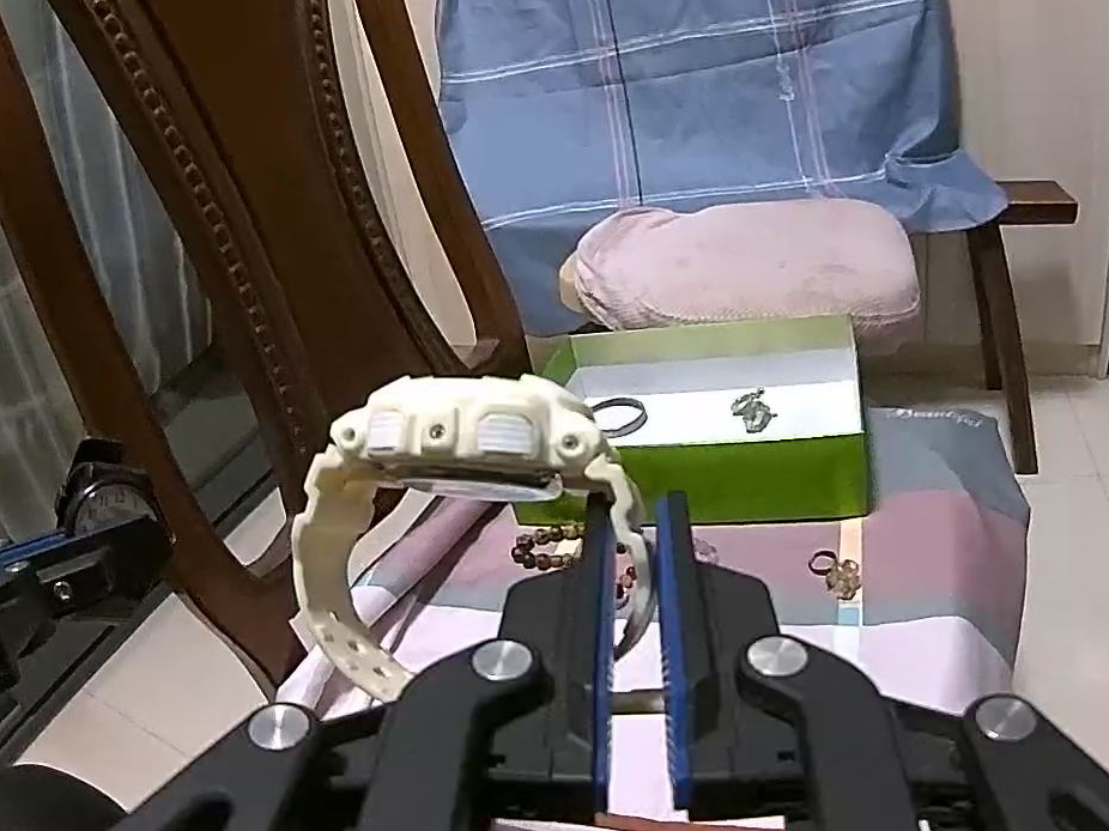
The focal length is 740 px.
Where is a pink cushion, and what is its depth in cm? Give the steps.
Position in the image: (780, 256)
Opposite edges: (574, 252), (916, 277)
Size in the image = sqrt((916 - 574)^2 + (277 - 252)^2) = 343 px
Actual size ≈ 39.6 cm
Depth = focal length * actual size / size in the image = 740 * 39.6 / 343 = 85.4 cm
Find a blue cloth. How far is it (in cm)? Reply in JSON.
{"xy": [686, 7], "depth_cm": 122.4}
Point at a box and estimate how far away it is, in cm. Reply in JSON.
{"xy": [806, 467], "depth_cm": 49.6}
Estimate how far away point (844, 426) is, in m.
0.613
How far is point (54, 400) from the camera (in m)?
1.062
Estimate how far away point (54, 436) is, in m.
1.060
